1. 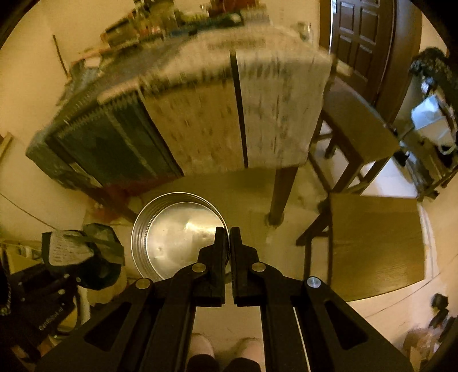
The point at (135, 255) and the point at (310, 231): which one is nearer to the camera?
The point at (135, 255)

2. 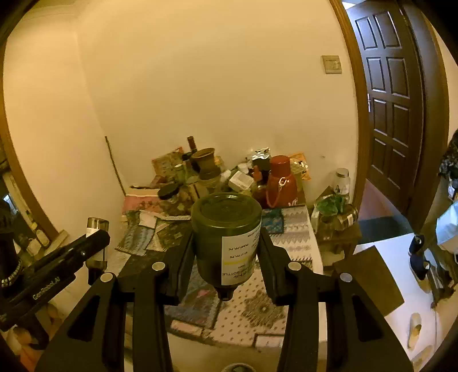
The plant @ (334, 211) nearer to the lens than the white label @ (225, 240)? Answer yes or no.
No

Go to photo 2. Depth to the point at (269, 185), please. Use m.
0.575 m

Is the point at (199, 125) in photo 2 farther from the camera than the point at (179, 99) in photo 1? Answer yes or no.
Yes

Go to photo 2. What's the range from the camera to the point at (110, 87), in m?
0.809 m

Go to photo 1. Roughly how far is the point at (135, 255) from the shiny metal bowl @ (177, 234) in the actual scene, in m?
0.039 m

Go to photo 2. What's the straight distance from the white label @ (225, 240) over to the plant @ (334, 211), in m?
0.797 m

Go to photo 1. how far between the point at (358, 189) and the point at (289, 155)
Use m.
0.612 m

